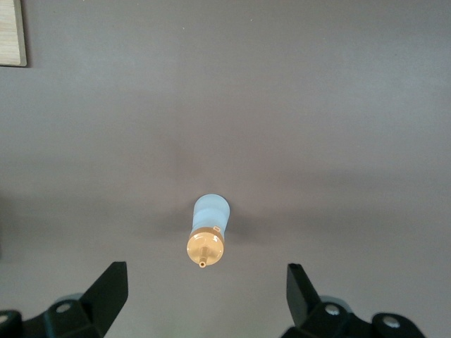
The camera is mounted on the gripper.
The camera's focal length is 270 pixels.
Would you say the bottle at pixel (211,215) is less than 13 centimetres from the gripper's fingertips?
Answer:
no
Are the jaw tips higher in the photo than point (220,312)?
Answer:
yes
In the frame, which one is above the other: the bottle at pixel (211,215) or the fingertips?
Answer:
the bottle at pixel (211,215)
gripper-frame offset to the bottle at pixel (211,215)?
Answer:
1.4 centimetres to the left, then 4.9 centimetres down, then 29.0 centimetres forward
